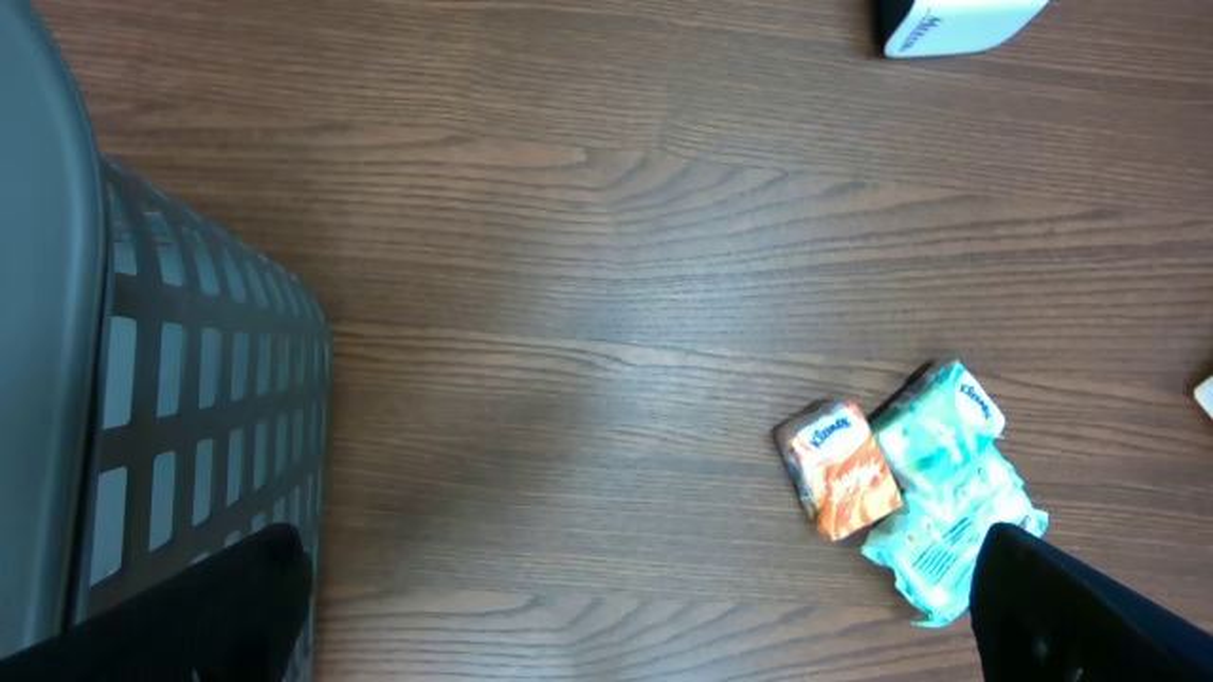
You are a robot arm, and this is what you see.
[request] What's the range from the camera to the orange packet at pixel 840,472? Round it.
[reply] Looks like 38 centimetres.
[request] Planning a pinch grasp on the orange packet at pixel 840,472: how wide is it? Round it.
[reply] It's about 6 centimetres across.
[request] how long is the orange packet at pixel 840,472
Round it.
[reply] About 8 centimetres, I think.
